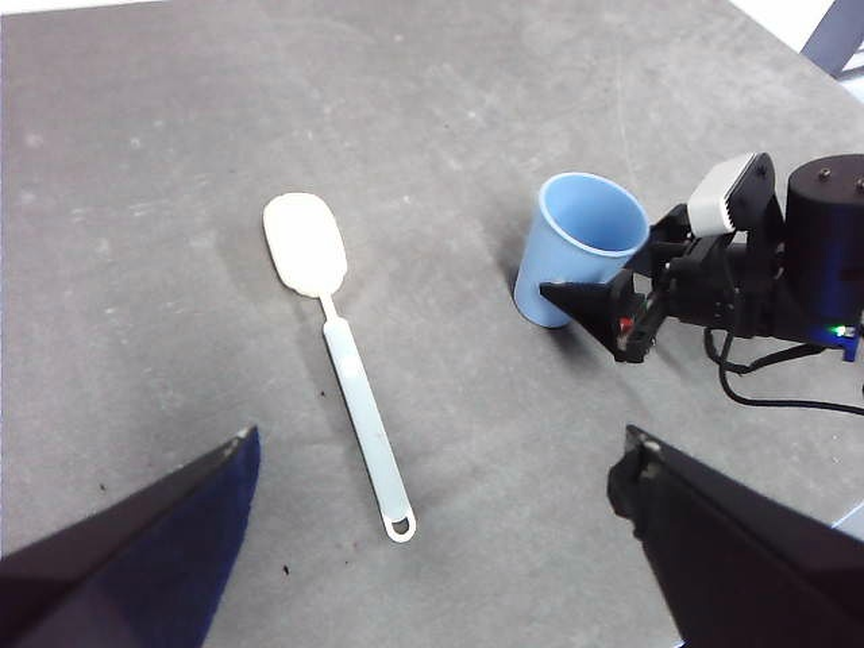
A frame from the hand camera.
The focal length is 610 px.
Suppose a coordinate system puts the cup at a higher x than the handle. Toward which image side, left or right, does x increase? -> right
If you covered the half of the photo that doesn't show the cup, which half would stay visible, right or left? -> right
